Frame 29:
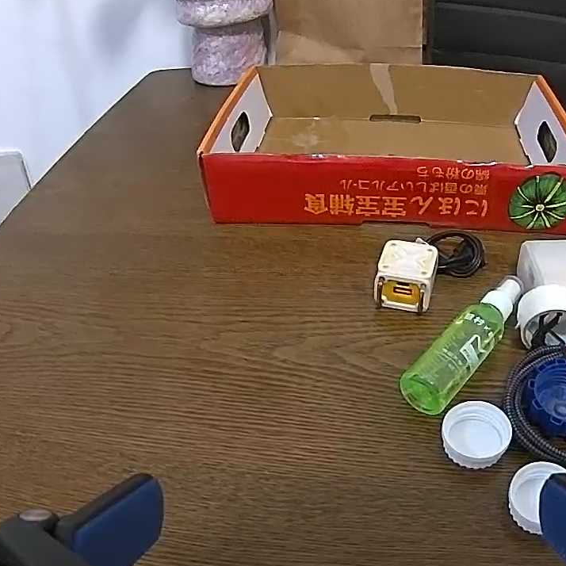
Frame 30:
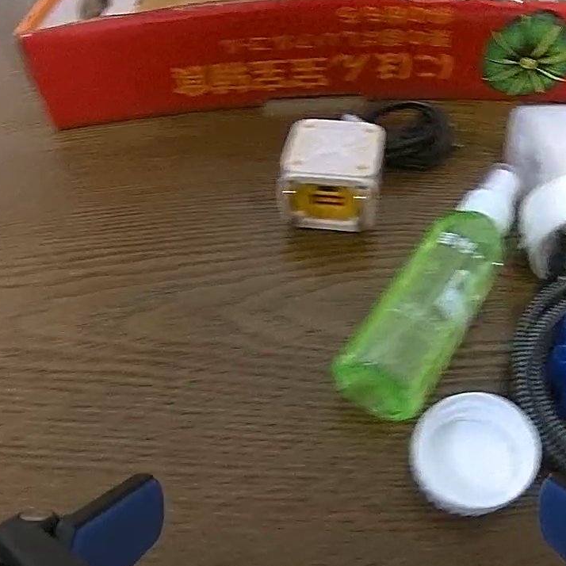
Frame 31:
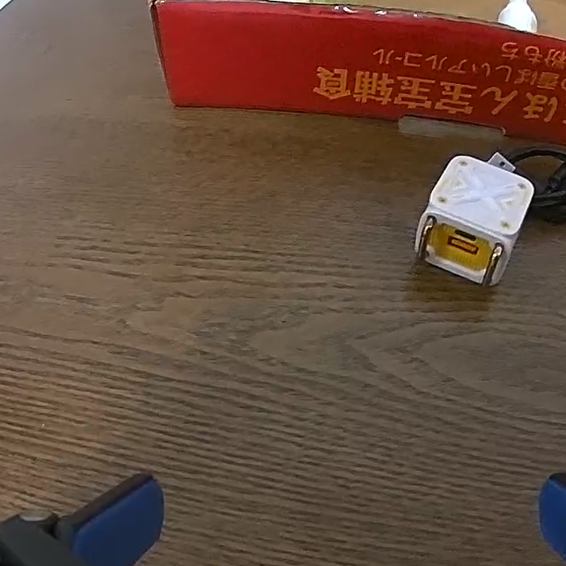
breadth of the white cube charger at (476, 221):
1.5 in.
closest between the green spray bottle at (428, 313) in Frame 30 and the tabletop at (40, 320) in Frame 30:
The green spray bottle.
